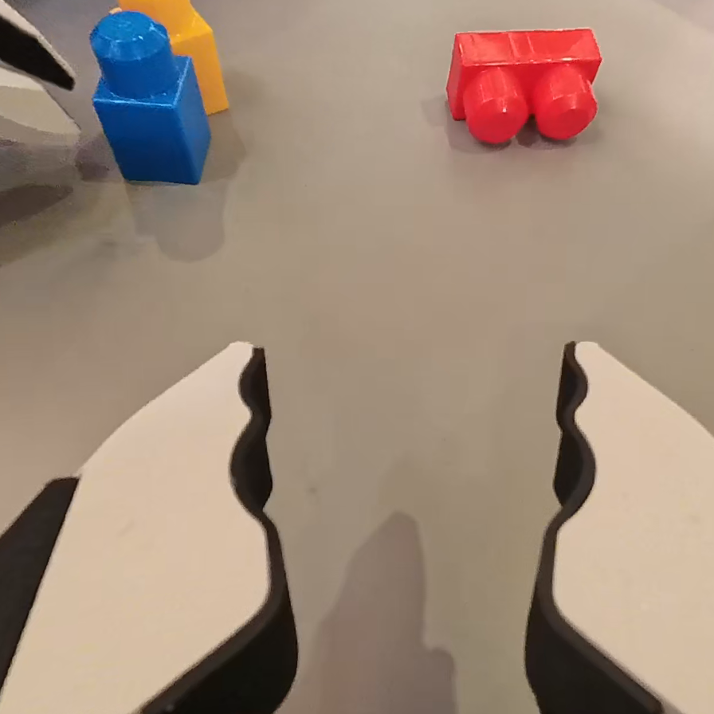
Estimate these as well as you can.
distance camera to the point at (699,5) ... 35.9 centimeters.
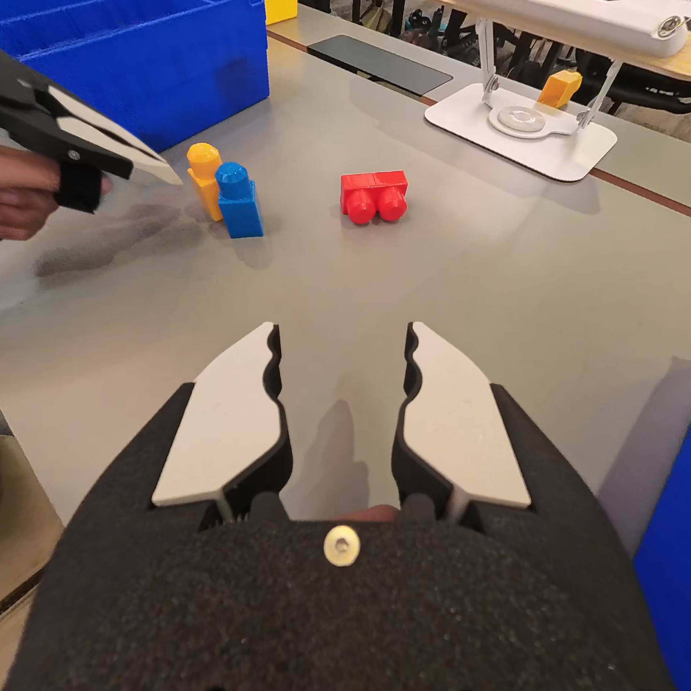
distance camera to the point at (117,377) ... 20.9 centimeters.
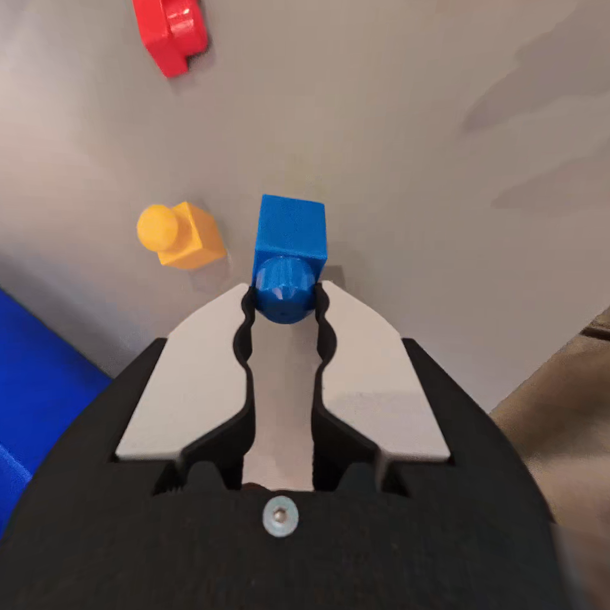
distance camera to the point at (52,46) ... 23.4 centimeters.
